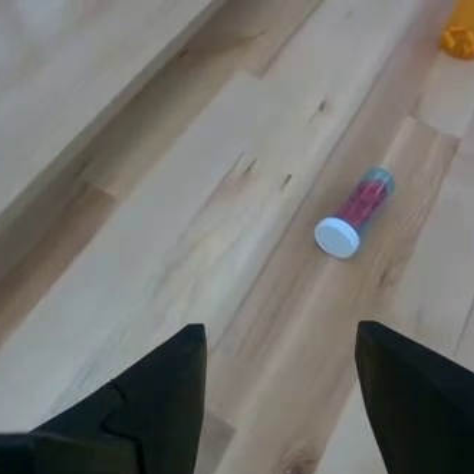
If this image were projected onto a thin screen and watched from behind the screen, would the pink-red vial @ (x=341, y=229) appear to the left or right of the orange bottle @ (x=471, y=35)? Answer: Right.
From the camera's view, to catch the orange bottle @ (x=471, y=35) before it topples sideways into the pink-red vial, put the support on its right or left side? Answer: Left.
